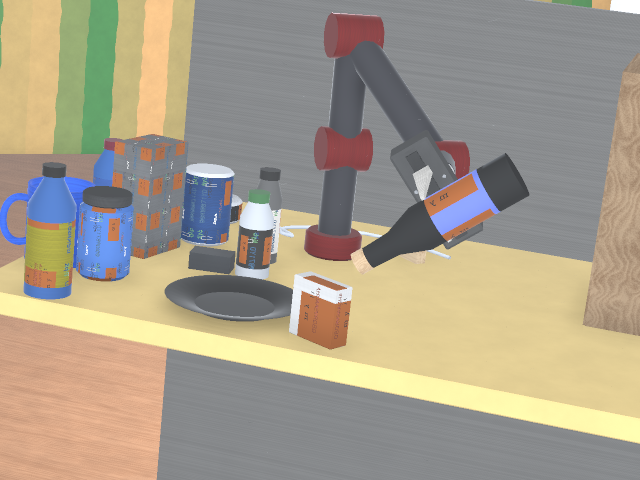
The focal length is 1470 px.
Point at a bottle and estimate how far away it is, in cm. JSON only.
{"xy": [255, 236], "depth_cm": 201.6}
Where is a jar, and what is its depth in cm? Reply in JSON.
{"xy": [105, 233], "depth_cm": 193.1}
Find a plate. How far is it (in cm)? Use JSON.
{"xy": [231, 297], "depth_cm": 193.2}
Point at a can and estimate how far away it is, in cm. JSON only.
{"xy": [207, 204], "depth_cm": 214.8}
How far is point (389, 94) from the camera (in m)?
2.077
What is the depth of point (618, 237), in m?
1.945
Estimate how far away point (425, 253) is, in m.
2.198
